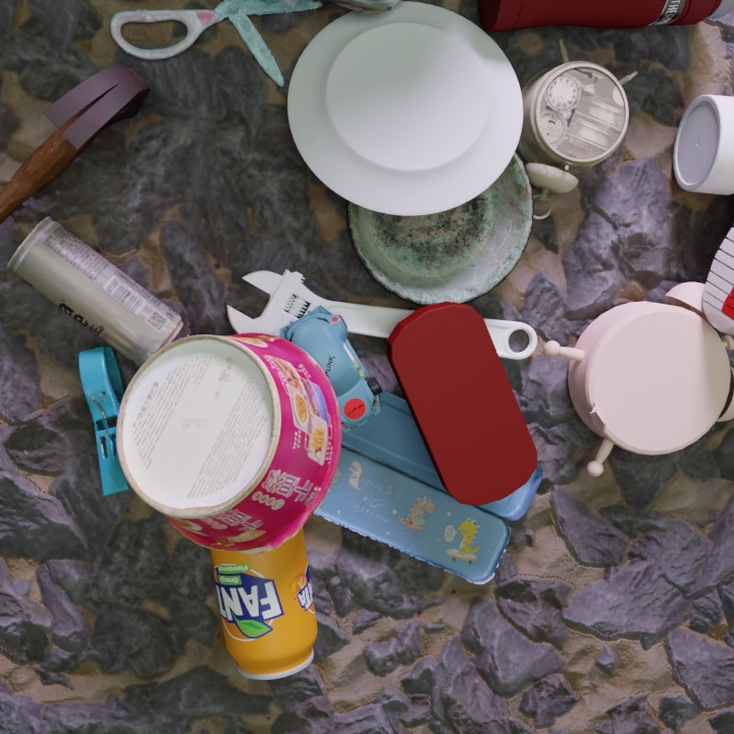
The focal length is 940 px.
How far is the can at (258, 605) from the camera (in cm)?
78.7
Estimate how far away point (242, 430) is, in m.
0.680
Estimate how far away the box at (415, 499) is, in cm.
82.7
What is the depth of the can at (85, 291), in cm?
74.8
